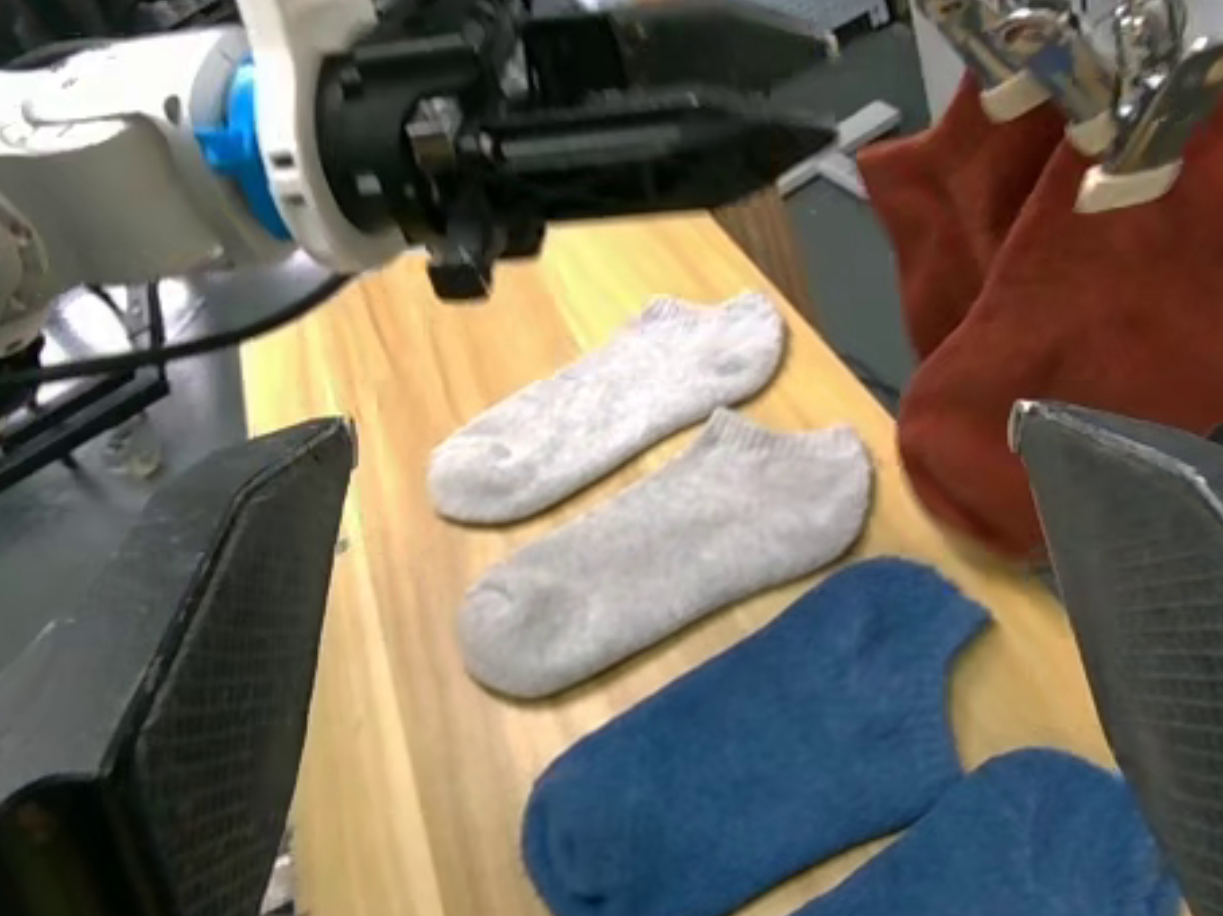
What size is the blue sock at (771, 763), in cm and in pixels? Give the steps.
True size ≈ 17.1 cm
Edges: (550, 909), (978, 628)
Size in the image = sqrt((978 - 550)^2 + (909 - 628)^2) = 512 px
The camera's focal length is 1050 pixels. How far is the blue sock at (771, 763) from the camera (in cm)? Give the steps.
Distance = focal length * true size / size in the image = 1050 * 17.1 / 512 = 35.1 cm
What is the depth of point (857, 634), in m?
0.38
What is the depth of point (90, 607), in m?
0.07
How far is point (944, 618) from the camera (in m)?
0.37
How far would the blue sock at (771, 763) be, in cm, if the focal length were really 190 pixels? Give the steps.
Distance = focal length * true size / size in the image = 190 * 17.1 / 512 = 6.3 cm
